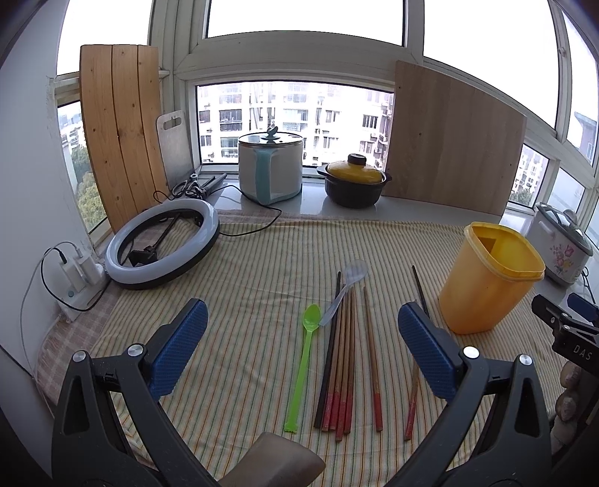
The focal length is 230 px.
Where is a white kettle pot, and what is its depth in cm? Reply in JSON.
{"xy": [270, 171], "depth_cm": 49.4}
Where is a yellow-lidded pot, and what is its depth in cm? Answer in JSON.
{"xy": [354, 184], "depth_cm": 51.8}
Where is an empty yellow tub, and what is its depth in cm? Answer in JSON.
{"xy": [490, 289], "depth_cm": 20.2}
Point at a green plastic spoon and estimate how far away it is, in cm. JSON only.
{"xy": [304, 360], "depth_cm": 24.4}
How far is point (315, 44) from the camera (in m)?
0.459
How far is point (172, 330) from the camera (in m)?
0.076
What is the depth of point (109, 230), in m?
0.381
